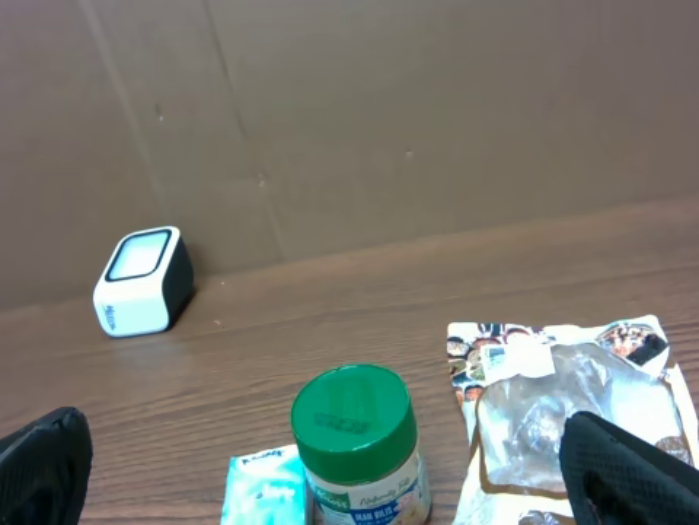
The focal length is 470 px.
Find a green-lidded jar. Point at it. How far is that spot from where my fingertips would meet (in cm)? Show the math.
Where the fingertips would meet: pixel (335, 434), depth: about 9.5 cm
Green-lidded jar: pixel (356, 429), depth: about 23.3 cm
Ahead = object depth - fingertip depth = 23.3 - 9.5 = 13.8 cm
Right of the fingertips: about 1.0 cm
Down from the fingertips: about 4.8 cm
Total distance = sqrt(ahead^2 + right^2 + down^2) = sqrt(13.8^2 + 1.0^2 + 4.8^2) = 14.6 cm
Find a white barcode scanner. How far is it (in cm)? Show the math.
Position in the image: (144, 286)
Opposite edges: (95, 290), (193, 274)
Size in pixels = sqrt((193 - 95)^2 + (290 - 274)^2) = 99 px
Physical size: about 11.4 cm
Distance = focal length * physical size / size in pixels = 470 * 11.4 / 99 = 54.1 cm
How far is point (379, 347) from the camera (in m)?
0.43
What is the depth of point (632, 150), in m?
0.55
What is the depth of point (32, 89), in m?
0.58
